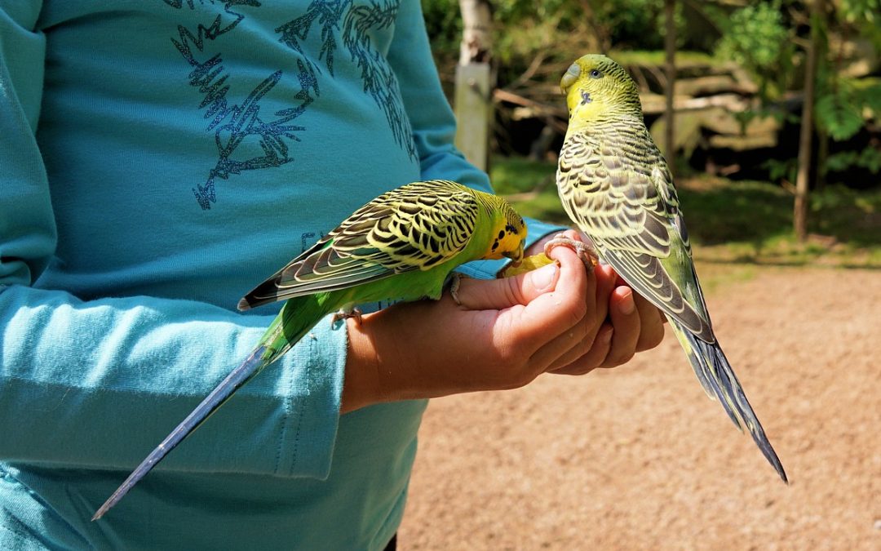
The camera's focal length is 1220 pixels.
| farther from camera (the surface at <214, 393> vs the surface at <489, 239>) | the surface at <489, 239> |
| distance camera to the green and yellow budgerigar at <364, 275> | 390 mm |
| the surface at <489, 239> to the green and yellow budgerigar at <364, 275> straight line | 70 mm |
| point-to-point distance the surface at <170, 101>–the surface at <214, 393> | 102 mm |
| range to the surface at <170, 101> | 390 mm |
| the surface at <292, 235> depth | 402 mm |
